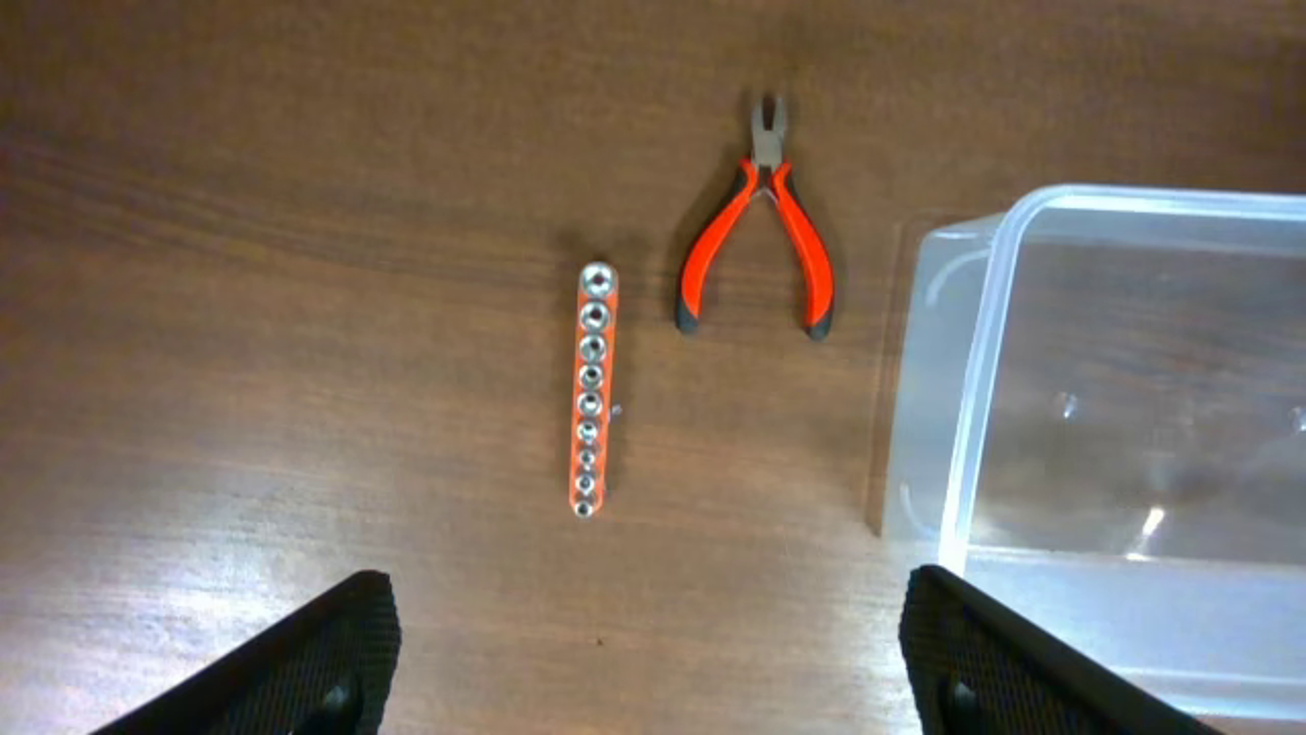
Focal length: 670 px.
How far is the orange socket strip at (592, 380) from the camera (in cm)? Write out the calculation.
Physical size ~ 12.2 cm
Opposite edges: (585, 517), (599, 263)
Size in the image = sqrt((599 - 585)**2 + (517 - 263)**2) = 254 px
Distance from the camera = focal length * physical size / size in the image = 670 * 12.2 / 254 = 32.2 cm
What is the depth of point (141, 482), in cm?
32.9
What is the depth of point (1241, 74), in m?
0.303
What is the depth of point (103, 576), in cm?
33.7
